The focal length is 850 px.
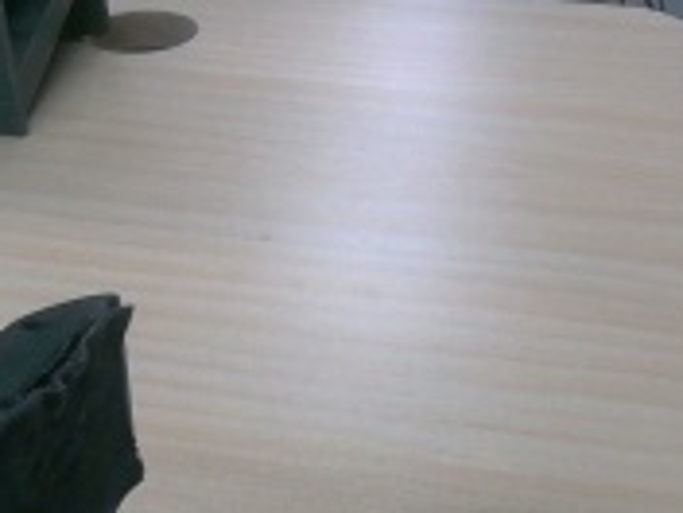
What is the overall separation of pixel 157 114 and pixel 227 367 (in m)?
0.143

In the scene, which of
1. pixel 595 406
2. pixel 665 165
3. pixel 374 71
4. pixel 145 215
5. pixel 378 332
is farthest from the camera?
pixel 374 71

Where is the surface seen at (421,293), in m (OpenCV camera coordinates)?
(0.023, 0.011, 0.242)

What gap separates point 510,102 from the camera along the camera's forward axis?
34.2 centimetres

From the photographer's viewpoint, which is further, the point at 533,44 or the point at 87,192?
the point at 533,44

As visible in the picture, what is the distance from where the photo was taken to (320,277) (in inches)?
9.73

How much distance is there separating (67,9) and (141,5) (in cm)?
7.1

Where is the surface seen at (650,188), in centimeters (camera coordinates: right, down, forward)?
(10.8, -2.4, 29.0)

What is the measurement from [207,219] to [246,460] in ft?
0.328

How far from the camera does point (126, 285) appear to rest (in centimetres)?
24.2

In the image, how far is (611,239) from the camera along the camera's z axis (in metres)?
0.265

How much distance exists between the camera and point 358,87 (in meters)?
0.350

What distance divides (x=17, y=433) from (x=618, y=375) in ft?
0.578

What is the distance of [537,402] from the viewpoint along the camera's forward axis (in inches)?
8.18

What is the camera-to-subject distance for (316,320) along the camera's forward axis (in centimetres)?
23.1

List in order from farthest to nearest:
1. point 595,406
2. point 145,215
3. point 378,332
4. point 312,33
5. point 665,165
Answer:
point 312,33
point 665,165
point 145,215
point 378,332
point 595,406

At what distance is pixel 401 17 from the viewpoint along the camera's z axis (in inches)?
16.35

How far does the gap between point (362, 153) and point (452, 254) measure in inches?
2.60

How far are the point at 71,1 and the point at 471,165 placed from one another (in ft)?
0.593

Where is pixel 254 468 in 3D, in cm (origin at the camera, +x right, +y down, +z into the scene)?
(-1.9, 4.8, 19.1)

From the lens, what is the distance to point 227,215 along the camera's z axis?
0.272m

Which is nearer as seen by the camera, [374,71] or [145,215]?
[145,215]

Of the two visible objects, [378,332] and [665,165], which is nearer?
[378,332]
